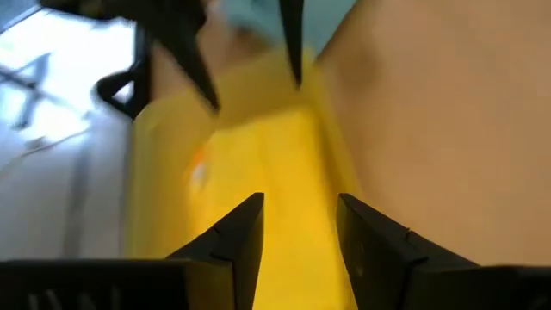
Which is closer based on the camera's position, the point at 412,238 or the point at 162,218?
the point at 412,238

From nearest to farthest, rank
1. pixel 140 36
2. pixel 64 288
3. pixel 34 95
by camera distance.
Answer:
1. pixel 64 288
2. pixel 140 36
3. pixel 34 95

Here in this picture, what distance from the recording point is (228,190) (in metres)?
0.224

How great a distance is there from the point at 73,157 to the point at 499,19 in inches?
84.27

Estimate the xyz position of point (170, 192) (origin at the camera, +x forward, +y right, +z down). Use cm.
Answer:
(29.1, -11.3, 3.6)

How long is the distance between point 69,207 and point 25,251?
1.141 ft

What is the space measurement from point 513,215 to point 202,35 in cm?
41.8

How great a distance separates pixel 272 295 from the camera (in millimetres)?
185

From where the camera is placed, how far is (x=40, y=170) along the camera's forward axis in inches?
72.01

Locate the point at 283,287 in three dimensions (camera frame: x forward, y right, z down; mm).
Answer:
(185, 4, 86)

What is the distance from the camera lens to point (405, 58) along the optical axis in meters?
0.281

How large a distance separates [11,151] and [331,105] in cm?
270.7

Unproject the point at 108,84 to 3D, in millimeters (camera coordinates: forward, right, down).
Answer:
(398, -243, -105)

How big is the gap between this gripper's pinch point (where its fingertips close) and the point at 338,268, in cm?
9.7

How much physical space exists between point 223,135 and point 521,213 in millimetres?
241

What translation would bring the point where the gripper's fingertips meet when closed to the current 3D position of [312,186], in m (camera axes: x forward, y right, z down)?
(0.103, 0.017, 0.003)

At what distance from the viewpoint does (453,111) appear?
0.244 m

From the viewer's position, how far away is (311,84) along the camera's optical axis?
253mm

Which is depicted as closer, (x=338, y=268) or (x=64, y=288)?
(x=64, y=288)

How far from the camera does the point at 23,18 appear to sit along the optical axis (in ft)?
9.300

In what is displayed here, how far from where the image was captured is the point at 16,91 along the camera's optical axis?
94.20 inches

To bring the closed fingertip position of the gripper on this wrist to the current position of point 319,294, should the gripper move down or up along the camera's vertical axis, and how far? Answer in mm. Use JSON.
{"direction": "down", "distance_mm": 70}

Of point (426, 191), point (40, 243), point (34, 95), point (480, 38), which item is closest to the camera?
point (426, 191)

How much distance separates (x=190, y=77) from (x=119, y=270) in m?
0.157

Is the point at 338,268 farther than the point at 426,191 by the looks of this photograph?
No

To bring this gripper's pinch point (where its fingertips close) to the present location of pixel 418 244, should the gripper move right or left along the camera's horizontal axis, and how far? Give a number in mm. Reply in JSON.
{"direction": "right", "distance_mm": 23}

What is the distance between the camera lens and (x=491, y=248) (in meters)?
0.197
